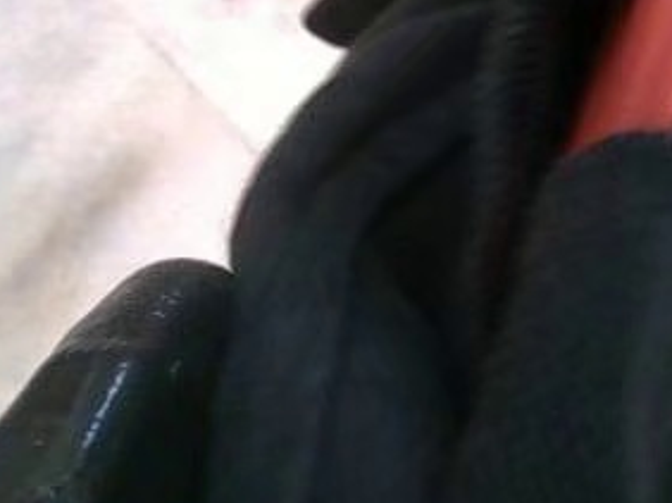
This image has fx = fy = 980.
**Question:** Determine whether the spot at x=556, y=60 is located at a distance greater than 10 cm from the camera.
[A] Yes [B] No
**Answer:** B

**Question:** Determine whether the spot at x=413, y=451 is located at a distance greater than 5 cm from the camera.
[A] Yes [B] No
**Answer:** A

**Question:** Determine whether the spot at x=27, y=494 is located at a distance greater than 3 cm from the camera.
[A] No [B] Yes
**Answer:** B

**Question:** Determine whether the spot at x=20, y=432 is located at a distance greater than 4 cm from the camera.
[A] Yes [B] No
**Answer:** A

**Question:** Determine whether the spot at x=620, y=482 is located at a distance greater than 9 cm from the camera.
[A] Yes [B] No
**Answer:** B

**Question:** Determine whether the spot at x=56, y=58 is located at a distance greater than 43 cm from the camera.
[A] No [B] Yes
**Answer:** B

**Question:** Find the depth of the spot at x=577, y=318.
[A] 4 cm [B] 6 cm [C] 2 cm
**Answer:** B

**Question:** What's the 3D distance the spot at x=620, y=482 to the spot at x=56, y=58?
[A] 95 cm [B] 165 cm
**Answer:** A

